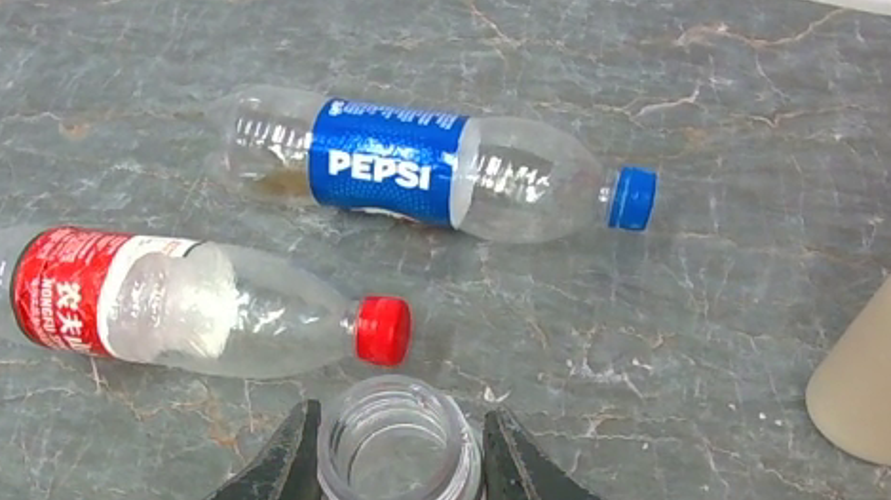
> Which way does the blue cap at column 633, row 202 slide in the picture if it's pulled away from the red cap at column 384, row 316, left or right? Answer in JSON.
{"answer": "right"}
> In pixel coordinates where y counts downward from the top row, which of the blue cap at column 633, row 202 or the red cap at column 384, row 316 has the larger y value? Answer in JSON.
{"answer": "the red cap"}
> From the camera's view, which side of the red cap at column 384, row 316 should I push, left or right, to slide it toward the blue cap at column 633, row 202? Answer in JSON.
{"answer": "left"}
